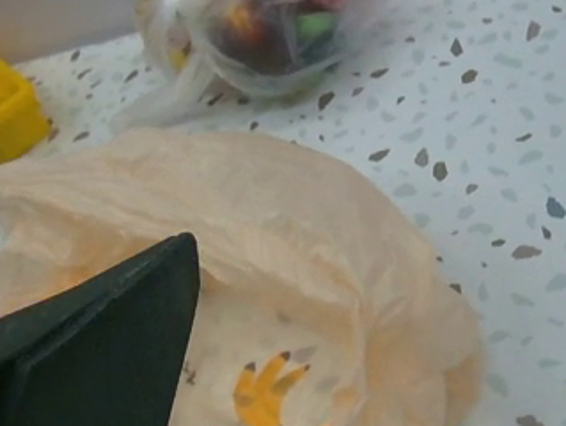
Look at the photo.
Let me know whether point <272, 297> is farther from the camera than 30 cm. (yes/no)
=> yes
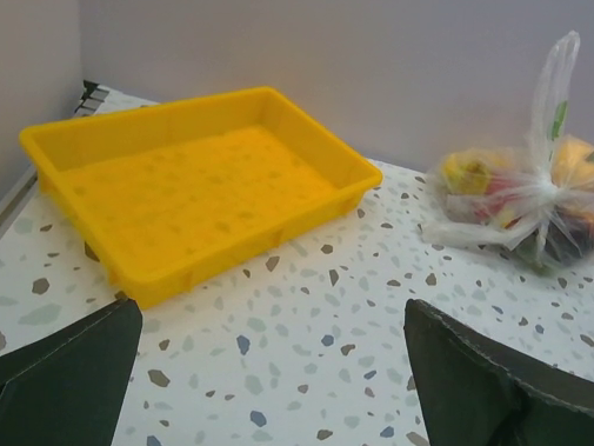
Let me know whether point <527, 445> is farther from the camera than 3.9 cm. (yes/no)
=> yes
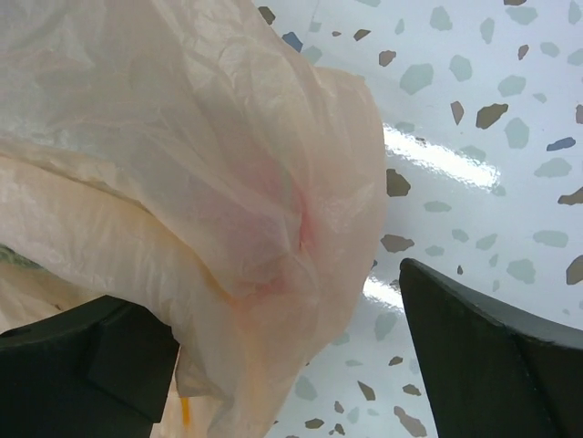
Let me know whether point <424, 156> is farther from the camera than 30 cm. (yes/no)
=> no
